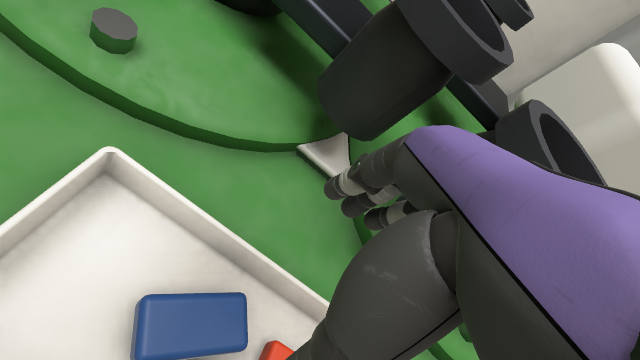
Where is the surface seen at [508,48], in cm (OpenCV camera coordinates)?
(19.1, -13.3, 34.2)

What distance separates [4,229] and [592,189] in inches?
11.79

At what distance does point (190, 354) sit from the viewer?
10.42 inches

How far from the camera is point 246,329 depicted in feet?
0.977

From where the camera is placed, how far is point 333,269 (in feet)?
1.399

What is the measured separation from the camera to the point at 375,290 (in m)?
0.083

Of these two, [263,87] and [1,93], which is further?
[263,87]

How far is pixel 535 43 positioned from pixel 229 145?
343.5 cm

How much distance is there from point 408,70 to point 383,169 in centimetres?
21.8

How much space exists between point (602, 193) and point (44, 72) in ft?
1.388

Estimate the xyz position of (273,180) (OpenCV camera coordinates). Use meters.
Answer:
(-0.059, 0.001, 0.432)

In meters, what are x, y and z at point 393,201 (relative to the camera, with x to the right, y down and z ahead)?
(0.110, 0.032, 0.505)

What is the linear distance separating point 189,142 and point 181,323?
0.198m

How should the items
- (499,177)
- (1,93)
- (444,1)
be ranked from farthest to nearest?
(1,93)
(444,1)
(499,177)

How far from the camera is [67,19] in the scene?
0.324 m

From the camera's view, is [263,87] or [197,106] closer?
[197,106]

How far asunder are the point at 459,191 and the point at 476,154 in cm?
1.5

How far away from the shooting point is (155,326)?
0.845 ft

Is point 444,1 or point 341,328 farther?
point 444,1

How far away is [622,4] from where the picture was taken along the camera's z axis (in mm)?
2599

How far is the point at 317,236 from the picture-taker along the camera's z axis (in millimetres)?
434

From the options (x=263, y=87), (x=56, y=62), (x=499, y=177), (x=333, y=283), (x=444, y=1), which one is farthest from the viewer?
(x=263, y=87)

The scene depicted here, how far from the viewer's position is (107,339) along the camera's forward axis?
260 millimetres
